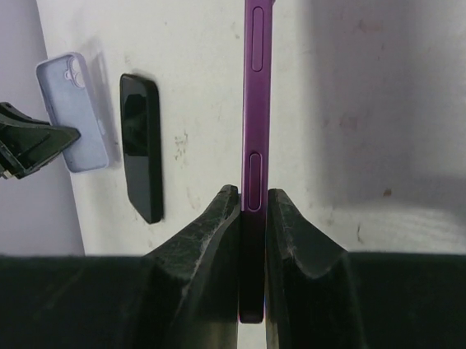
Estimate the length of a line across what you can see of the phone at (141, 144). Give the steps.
Real span ≈ 15.2 cm
Opposite edges: (138, 77), (145, 220)
Span in pixels = √((145 − 138)² + (220 − 77)²) = 143 px
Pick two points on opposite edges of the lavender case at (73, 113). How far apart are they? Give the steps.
Real span ≈ 15.1 cm
Opposite edges: (57, 56), (90, 169)
Span in pixels = √((90 − 57)² + (169 − 56)²) = 118 px
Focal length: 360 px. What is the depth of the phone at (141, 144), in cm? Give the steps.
Depth = focal length × real span ÷ span in pixels = 360 × 15.2 ÷ 143 = 38.3 cm
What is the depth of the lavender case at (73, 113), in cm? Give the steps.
Depth = focal length × real span ÷ span in pixels = 360 × 15.1 ÷ 118 = 46.1 cm
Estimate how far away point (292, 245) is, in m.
0.09
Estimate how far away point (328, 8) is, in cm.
16.7
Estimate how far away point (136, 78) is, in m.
0.35
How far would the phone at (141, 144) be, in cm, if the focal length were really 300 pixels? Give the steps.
Depth = focal length × real span ÷ span in pixels = 300 × 15.2 ÷ 143 = 31.9 cm
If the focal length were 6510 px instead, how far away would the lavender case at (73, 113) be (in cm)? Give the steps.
Depth = focal length × real span ÷ span in pixels = 6510 × 15.1 ÷ 118 = 833.1 cm
